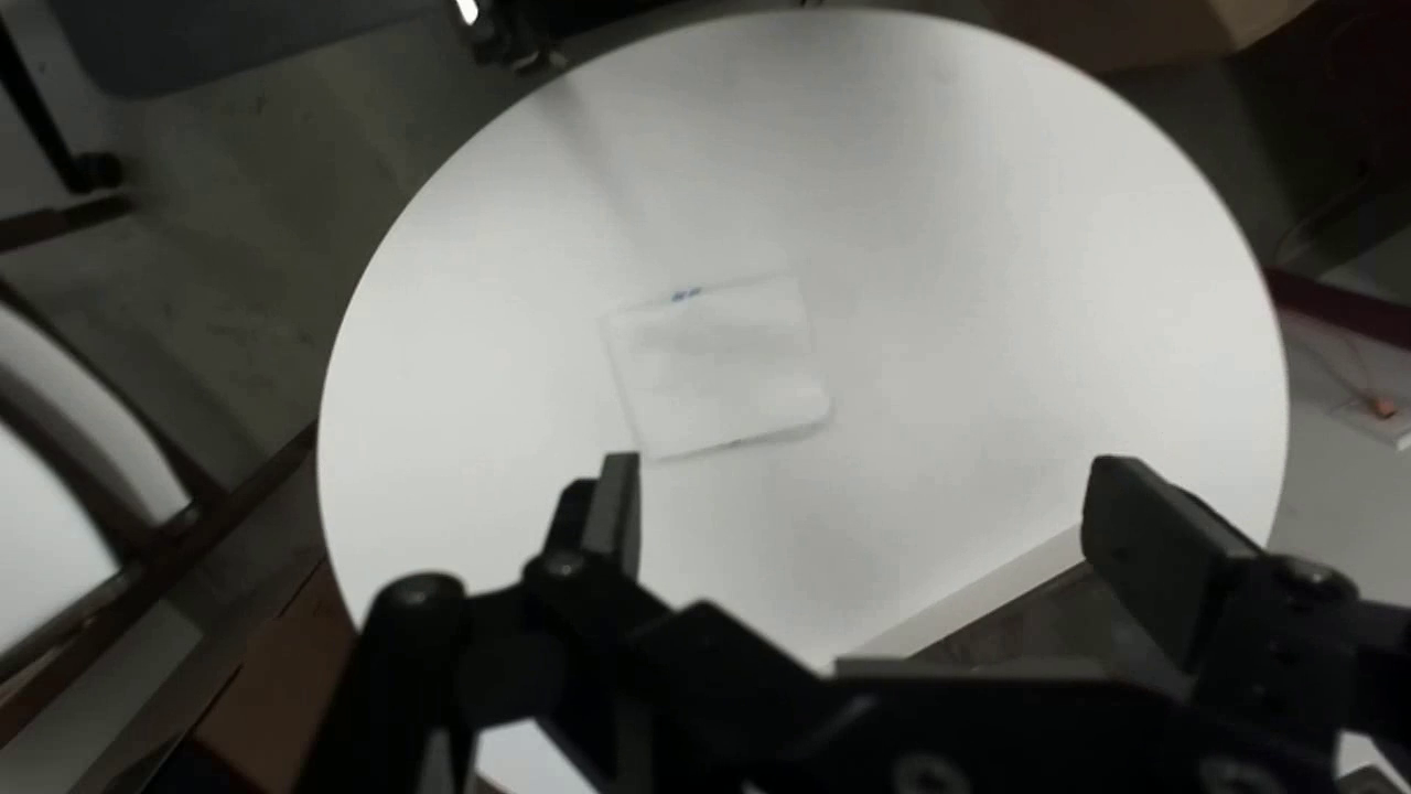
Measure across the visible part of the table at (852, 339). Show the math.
True size ≈ 83.5 cm
Opposite edges: (355, 291), (1286, 381)
Size in the image = sqrt((1286 - 355)^2 + (381 - 291)^2) = 935 px
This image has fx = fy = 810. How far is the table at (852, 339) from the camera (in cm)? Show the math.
Depth = focal length * true size / size in the image = 810 * 83.5 / 935 = 72.3 cm
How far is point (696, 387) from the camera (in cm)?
72.7
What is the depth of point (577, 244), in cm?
70.2
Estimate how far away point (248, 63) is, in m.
0.486
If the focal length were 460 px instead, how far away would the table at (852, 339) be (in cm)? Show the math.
Depth = focal length * true size / size in the image = 460 * 83.5 / 935 = 41.1 cm
